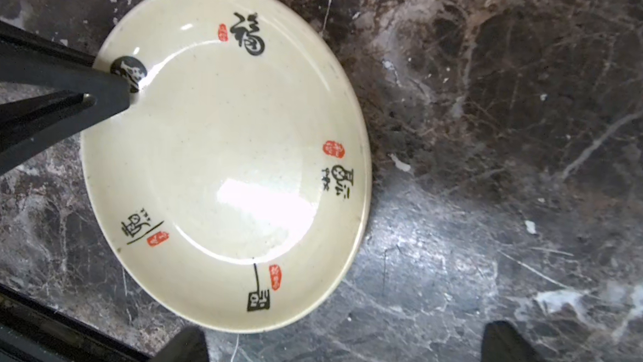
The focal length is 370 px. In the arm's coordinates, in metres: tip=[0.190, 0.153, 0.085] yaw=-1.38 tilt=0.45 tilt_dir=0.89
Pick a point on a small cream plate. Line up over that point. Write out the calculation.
Small cream plate: at (227, 159)
Spot straight below the gripper: (393, 231)
Error right in the image ≈ -0.081 m
Error up in the image ≈ 0.028 m
Image right, in the arm's axes = (cos(yaw), sin(yaw)) = (cos(-1.38), sin(-1.38)) = (0.190, -0.982)
Image up, in the arm's axes = (-sin(yaw), cos(yaw)) = (0.982, 0.190)
Move = error right · image right + error up · image up = -0.081 · (0.190, -0.982) + 0.028 · (0.982, 0.190) = (0.012, 0.085) m
Target = tip + move = (0.190, 0.153) + (0.012, 0.085) = (0.202, 0.238) m
Length of the move = √(0.012² + 0.085²) = 0.086 m
Lined up to begin with (within 0.02 m)? 0.086 ≥ 0.02, so no
